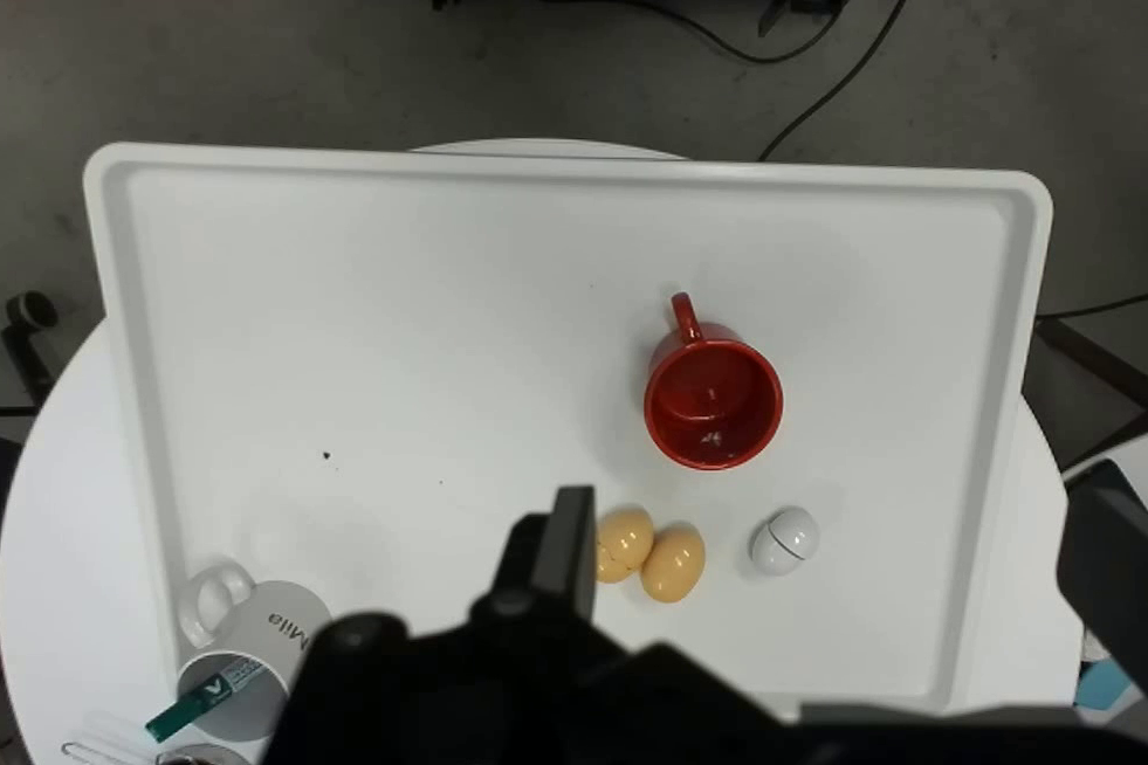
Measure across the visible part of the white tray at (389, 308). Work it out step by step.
Physical size ≈ 65.4 cm
Edge pixels: (123, 412), (1006, 442)
Size in pixels = √((1006 - 123)² + (442 - 412)²) = 884 px
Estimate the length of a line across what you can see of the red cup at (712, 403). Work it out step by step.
Physical size ≈ 9.8 cm
Edge pixels: (653, 356), (764, 445)
Size in pixels = √((764 - 653)² + (445 - 356)²) = 142 px
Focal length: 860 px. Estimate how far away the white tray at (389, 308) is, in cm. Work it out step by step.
Distance from the camera = focal length · physical size / size in pixels = 860 · 65.4 / 884 = 63.6 cm
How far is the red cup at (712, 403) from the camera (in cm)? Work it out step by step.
Distance from the camera = focal length · physical size / size in pixels = 860 · 9.8 / 142 = 59.4 cm
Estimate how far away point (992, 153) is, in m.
1.40
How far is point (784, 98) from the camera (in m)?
1.39
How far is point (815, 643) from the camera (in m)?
0.72
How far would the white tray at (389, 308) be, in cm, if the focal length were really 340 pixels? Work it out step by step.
Distance from the camera = focal length · physical size / size in pixels = 340 · 65.4 / 884 = 25.2 cm
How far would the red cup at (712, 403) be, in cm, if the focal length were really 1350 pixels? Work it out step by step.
Distance from the camera = focal length · physical size / size in pixels = 1350 · 9.8 / 142 = 93.2 cm
